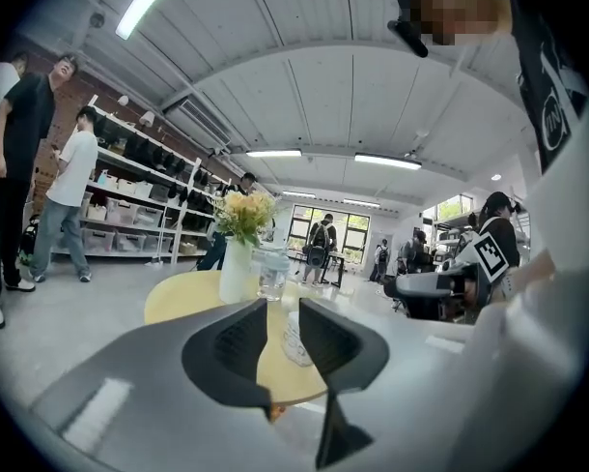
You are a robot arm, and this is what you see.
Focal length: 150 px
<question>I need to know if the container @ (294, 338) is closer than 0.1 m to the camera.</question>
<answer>no</answer>
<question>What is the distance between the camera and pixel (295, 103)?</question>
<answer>1.74 m</answer>
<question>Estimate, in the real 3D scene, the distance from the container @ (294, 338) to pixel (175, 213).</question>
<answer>2.96 m</answer>
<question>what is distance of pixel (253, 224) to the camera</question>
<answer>0.33 m</answer>
